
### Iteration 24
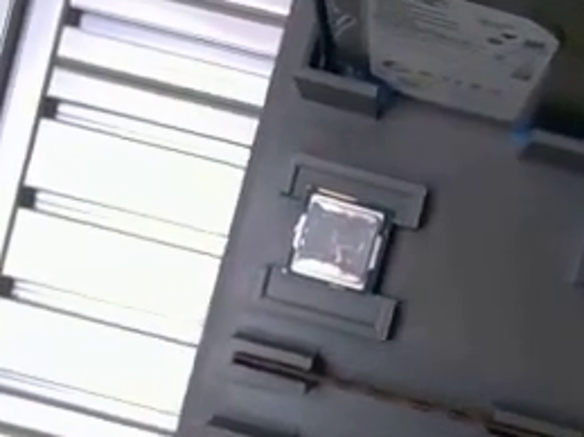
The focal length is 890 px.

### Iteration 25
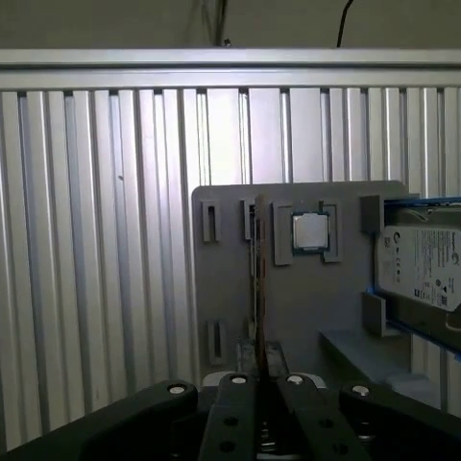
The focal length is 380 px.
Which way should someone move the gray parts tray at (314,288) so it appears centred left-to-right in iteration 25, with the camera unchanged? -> left
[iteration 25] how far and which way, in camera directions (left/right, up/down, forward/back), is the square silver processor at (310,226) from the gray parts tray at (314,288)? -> 0.7 cm to the left, 5.9 cm up, 1.5 cm back
